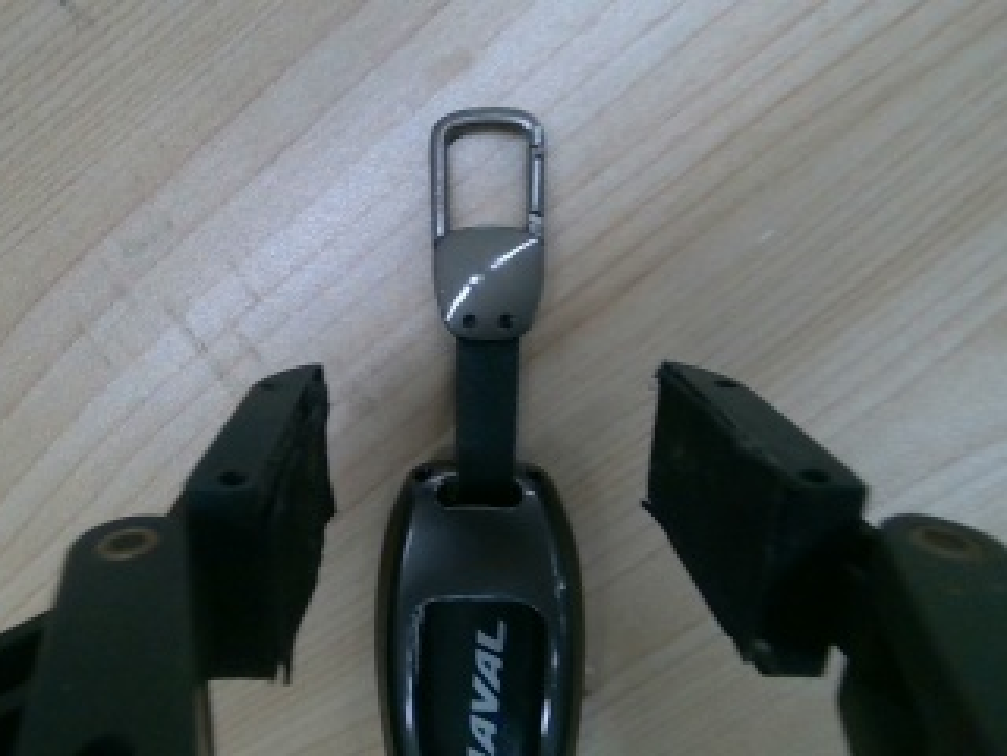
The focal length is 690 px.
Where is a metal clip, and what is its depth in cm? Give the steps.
Position in the image: (489, 256)
Endpoints: (487, 108), (487, 338)
Size in pixels = 338 - 108 = 230 px
Physical size ~ 4.3 cm
Depth = focal length * physical size / size in pixels = 690 * 4.3 / 230 = 12.9 cm
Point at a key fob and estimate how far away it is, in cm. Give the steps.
Position in the image: (479, 622)
Endpoints: (379, 609), (580, 609)
Size in pixels = 580 - 379 = 201 px
Physical size ~ 3.8 cm
Depth = focal length * physical size / size in pixels = 690 * 3.8 / 201 = 13.0 cm
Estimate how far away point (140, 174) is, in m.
0.136
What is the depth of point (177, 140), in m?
0.135
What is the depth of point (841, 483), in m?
0.070
